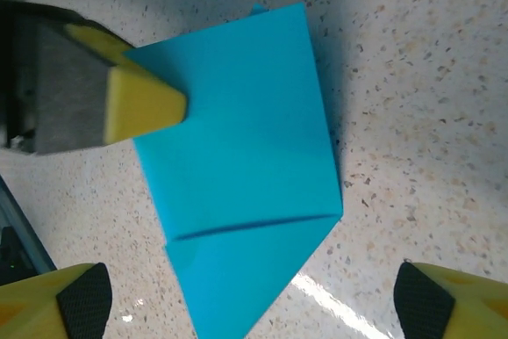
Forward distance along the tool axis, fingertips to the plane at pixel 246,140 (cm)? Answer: 8.3 cm
